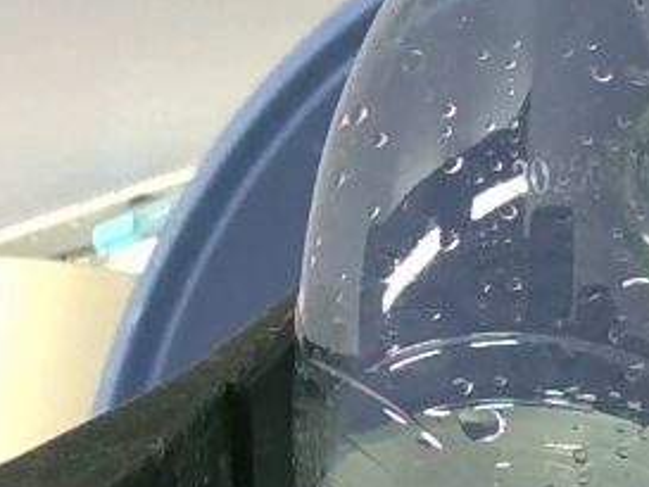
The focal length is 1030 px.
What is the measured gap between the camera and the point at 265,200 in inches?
9.85

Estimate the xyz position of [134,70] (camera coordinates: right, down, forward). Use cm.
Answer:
(-9.5, -9.1, 57.1)

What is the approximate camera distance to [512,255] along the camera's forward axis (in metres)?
0.104

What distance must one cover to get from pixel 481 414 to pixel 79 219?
71.1cm

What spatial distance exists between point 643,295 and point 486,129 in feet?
0.078

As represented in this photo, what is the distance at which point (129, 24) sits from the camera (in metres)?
0.518

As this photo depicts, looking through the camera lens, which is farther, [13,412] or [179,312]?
[13,412]

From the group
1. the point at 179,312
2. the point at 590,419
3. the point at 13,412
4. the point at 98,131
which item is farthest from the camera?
the point at 98,131

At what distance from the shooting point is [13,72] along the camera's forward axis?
22.65 inches

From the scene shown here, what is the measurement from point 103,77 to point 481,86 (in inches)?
19.50

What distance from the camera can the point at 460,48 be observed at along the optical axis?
0.110m

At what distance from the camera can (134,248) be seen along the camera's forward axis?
73.7 centimetres

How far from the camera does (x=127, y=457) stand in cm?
9.2

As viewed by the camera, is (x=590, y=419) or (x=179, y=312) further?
(x=179, y=312)

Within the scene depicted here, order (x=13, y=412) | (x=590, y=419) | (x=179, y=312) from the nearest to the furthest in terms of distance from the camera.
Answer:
(x=590, y=419)
(x=179, y=312)
(x=13, y=412)

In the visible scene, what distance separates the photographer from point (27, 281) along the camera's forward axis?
43.0 cm

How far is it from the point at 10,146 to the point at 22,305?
275mm

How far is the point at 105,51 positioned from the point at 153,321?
0.324 meters

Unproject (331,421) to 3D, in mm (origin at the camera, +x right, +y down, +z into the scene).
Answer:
(1, 19, 114)

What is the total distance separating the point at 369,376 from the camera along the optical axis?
4.35 inches

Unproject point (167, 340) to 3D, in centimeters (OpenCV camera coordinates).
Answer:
(-3.4, 2.2, 25.2)

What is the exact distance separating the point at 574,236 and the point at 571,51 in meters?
0.020
